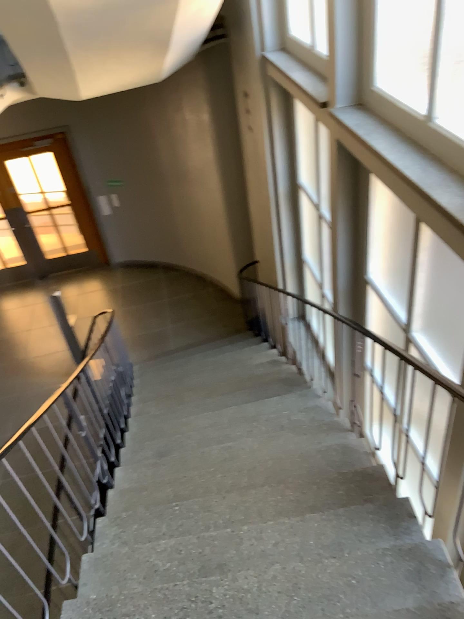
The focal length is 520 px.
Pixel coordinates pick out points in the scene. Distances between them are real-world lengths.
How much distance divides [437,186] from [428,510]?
163 centimetres

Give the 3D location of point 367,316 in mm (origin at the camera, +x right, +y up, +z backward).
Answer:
(960, -98, -3629)

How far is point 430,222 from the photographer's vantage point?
206 cm

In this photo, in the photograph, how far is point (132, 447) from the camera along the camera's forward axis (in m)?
3.85

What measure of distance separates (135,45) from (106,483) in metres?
3.04

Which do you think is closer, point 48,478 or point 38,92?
point 48,478

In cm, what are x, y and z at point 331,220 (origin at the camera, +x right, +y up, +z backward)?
(67, 55, -344)

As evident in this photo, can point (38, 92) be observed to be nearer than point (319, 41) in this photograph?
No

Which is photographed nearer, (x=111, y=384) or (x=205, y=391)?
(x=111, y=384)

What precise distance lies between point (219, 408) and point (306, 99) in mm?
2482

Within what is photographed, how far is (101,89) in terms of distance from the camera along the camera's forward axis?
4.55 meters

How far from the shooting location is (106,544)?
8.61ft

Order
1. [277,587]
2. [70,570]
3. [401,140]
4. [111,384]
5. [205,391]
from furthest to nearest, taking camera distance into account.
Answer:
[205,391], [111,384], [401,140], [70,570], [277,587]

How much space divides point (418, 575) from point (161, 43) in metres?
3.76

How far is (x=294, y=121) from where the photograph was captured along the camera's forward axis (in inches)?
165

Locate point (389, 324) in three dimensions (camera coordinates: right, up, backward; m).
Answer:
(1.00, -0.13, -3.26)

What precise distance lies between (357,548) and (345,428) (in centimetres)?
131

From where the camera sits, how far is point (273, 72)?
4.01 metres

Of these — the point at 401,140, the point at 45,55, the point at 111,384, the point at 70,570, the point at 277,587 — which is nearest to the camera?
the point at 277,587

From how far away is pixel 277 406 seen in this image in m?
4.16

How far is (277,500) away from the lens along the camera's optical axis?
8.98 feet

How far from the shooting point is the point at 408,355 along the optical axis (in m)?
3.00

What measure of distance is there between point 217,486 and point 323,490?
2.06 ft
